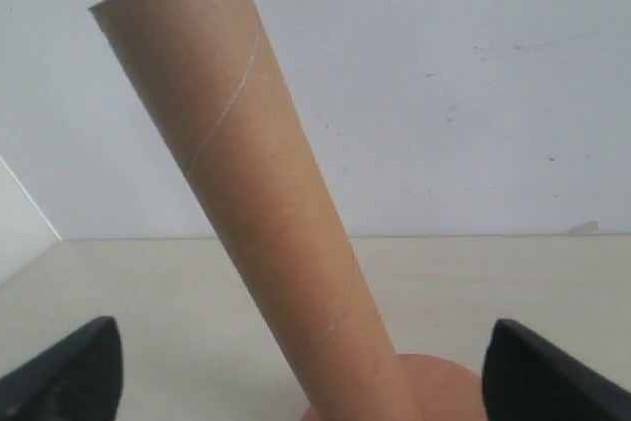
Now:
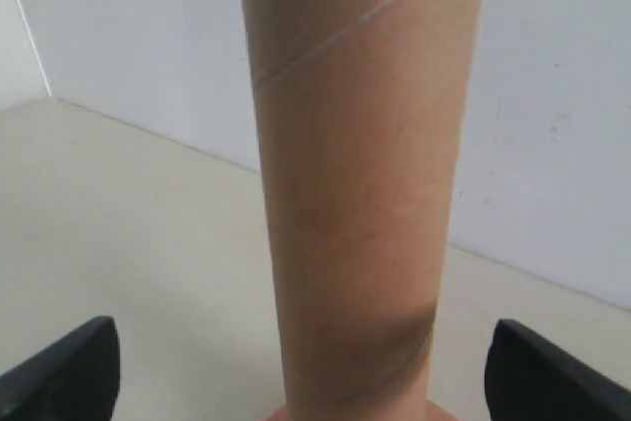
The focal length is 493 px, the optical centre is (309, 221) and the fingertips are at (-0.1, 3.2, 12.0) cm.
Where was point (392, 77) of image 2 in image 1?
[246, 145]
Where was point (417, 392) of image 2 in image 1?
[369, 327]
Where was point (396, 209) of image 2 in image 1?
[285, 211]
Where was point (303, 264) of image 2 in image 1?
[250, 264]
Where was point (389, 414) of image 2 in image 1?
[351, 346]
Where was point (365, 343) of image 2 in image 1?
[311, 300]
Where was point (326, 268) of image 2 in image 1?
[263, 261]
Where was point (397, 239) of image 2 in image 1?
[296, 229]
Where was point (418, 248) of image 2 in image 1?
[313, 229]
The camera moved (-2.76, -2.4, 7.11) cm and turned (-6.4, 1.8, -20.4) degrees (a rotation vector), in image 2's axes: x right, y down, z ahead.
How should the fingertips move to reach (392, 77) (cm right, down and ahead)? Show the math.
Same point in image 1: (246, 145)
Lens distortion: small
Corrected for the turn = (246, 145) rotated by (6.4, -1.8, 20.4) degrees = (270, 67)
Shift in x = 270 − 392 = -122 px
Pixels from centre = 270 − 309 = -39 px
Depth = (focal length × move right − pixels from centre × move ahead) / shift = (493 × (-2.76) − (-39) × 7.11) / (-122) = (-1360.68 − (-277.29)) / (-122) = -1083.39 / (-122) = 8.9 cm
Right of the camera = (x − centre x) × depth / focal length = (392 − 309) × 8.9 / 493 = 1.5 cm
Down from the camera = (y − centre y) × depth / focal length = (77 − 221) × 8.9 / 493 = -2.6 cm
Offset = (right, down, depth) − fingertips = (1.5, -2.6, 8.9) − (-0.1, 3.2, 12.0) = (1.6, -5.8, -3.1) cm
Between the fingers? no
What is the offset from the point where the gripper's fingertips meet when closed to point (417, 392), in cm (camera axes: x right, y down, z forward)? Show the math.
Same point in image 1: (369, 327)
Lens distortion: small
Corrected for the turn = (369, 327) rotated by (6.4, -1.8, 20.4) degrees = (322, 283)
Shift in y = 283 − 392 = -109 px
Pixels from centre = 283 − 221 = 62 px
Depth = (focal length × move down − pixels from centre × move ahead) / shift = (493 × (-2.4) − 62 × 7.11) / (-109) = (-1183.2 − 440.82) / (-109) = -1624.02 / (-109) = 14.9 cm
Right of the camera = (x − centre x) × depth / focal length = (417 − 309) × 14.9 / 493 = 3.3 cm
Down from the camera = (y − centre y) × depth / focal length = (392 − 221) × 14.9 / 493 = 5.2 cm
Offset = (right, down, depth) − fingertips = (3.3, 5.2, 14.9) − (-0.1, 3.2, 12.0) = (3.4, 2.0, 2.9) cm
Between the fingers? no
